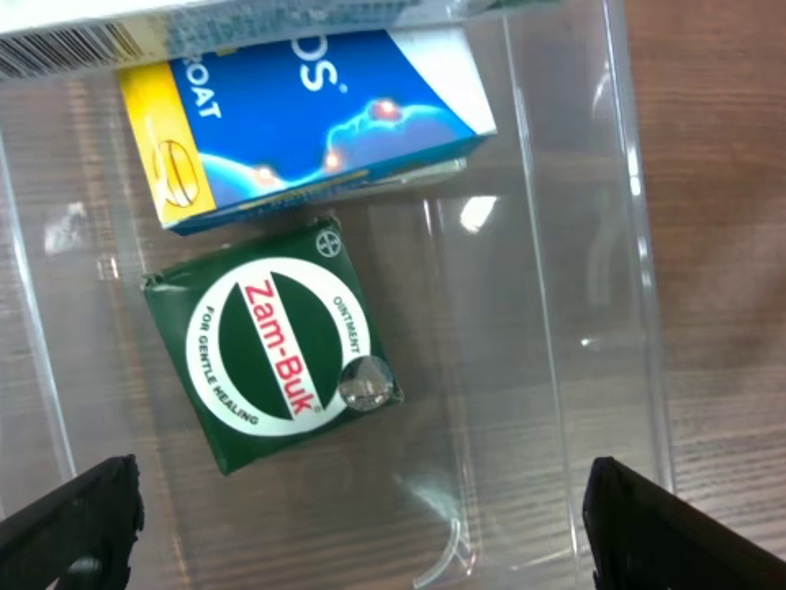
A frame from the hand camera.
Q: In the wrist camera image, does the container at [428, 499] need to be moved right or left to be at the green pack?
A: left
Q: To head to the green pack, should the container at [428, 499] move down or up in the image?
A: up
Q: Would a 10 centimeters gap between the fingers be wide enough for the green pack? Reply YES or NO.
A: YES.
